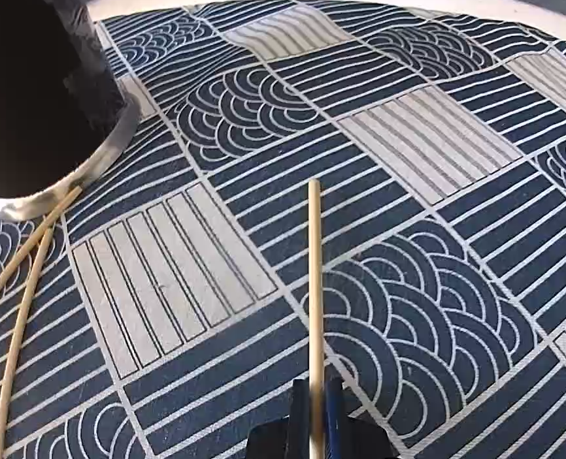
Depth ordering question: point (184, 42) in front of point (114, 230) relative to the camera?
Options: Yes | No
No

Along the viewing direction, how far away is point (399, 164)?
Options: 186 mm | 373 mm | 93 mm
186 mm

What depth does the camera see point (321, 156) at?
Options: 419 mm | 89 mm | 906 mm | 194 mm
194 mm

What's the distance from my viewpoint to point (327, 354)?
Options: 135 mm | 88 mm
135 mm

